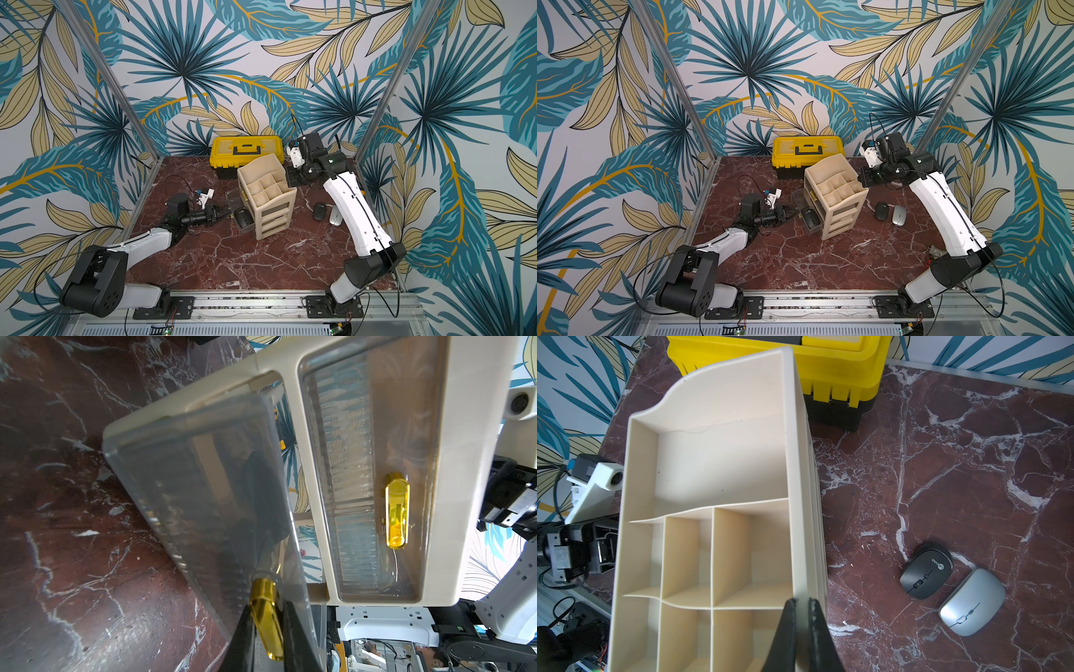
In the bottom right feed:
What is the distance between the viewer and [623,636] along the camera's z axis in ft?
0.474

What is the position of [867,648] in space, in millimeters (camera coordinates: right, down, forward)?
(125, 254, 350)

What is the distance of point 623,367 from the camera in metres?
0.593

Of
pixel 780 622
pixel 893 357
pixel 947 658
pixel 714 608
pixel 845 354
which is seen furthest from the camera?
pixel 893 357

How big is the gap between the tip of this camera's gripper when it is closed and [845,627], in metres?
0.329

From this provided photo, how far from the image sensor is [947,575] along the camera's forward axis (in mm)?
319

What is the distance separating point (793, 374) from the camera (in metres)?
0.112

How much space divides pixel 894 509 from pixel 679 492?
359 mm

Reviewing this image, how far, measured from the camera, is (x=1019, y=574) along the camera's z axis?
1.063 ft

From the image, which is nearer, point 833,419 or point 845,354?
point 845,354

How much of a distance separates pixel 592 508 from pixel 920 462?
0.547m

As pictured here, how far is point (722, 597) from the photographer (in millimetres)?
123

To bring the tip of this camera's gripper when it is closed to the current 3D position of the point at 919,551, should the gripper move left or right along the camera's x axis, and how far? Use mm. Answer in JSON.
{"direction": "right", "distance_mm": 213}

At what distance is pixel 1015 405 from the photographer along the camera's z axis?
0.357 meters

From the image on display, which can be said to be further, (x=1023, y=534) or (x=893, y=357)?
(x=893, y=357)

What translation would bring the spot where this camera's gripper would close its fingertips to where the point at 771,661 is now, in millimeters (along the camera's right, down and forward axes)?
(-10, -3, -35)

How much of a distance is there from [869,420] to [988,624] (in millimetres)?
408

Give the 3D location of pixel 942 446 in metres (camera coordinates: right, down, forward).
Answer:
(0.280, -0.100, 0.372)

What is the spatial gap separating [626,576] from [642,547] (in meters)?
0.023

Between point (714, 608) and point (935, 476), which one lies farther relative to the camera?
point (935, 476)

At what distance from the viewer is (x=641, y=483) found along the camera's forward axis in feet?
0.546

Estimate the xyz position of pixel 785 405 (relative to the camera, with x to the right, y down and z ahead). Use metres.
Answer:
(-0.009, -0.051, 0.107)

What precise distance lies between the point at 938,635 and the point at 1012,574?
0.533 feet

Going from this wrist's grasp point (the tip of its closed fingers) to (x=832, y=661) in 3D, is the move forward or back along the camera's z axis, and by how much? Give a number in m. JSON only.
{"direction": "back", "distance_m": 0.036}

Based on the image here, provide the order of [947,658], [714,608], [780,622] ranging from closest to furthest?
[780,622] → [714,608] → [947,658]

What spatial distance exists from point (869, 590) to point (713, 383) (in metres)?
0.383

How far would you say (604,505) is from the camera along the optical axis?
0.278 m
